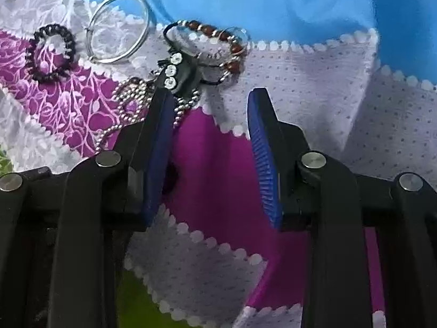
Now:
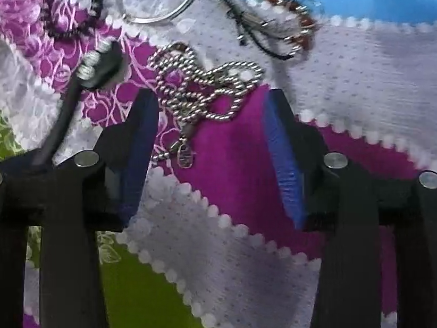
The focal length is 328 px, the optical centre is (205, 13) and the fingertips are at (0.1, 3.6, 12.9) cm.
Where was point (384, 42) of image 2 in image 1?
[298, 61]
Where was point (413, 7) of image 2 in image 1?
[308, 30]
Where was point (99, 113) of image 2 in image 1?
[75, 140]
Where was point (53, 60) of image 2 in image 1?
[39, 100]
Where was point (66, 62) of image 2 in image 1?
[49, 100]
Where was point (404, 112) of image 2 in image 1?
[310, 124]
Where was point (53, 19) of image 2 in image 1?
[36, 65]
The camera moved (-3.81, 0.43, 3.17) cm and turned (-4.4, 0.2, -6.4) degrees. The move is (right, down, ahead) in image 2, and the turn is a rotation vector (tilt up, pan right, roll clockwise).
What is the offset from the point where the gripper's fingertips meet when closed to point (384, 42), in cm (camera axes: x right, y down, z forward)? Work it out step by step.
In image 1: (298, 61)
Lens distortion: too large to triangulate
Depth ≈ 13.7 cm
Right of the camera ≈ 8.4 cm
Down from the camera ≈ 1.4 cm
From the fingertips = (right, down, depth) - fingertips = (8.4, 1.4, 13.7) - (0.1, 3.6, 12.9) = (8.3, -2.2, 0.8) cm
Between the fingers? no
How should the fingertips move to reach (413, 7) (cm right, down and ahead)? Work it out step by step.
In image 1: (308, 30)
Lens distortion: too large to triangulate
Depth ≈ 11.7 cm
Right of the camera ≈ 8.7 cm
Down from the camera ≈ -0.3 cm
From the fingertips = (right, down, depth) - fingertips = (8.7, -0.3, 11.7) - (0.1, 3.6, 12.9) = (8.6, -3.9, -1.2) cm
Between the fingers? no
